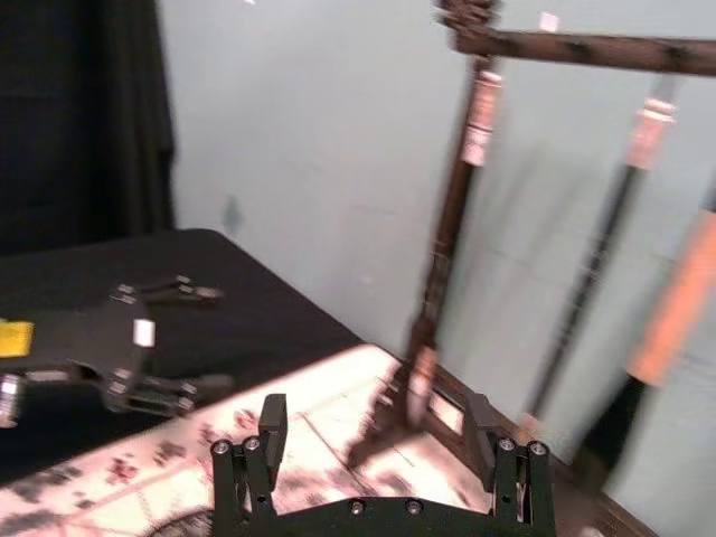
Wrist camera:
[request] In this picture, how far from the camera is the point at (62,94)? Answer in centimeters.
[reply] 79.5
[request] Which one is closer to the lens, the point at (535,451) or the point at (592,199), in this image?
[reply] point at (535,451)
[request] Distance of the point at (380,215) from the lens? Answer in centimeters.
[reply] 49.2
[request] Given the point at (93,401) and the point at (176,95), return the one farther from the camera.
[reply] point at (176,95)
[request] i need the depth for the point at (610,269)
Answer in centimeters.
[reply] 33.0
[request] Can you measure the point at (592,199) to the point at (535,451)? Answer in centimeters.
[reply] 25.7
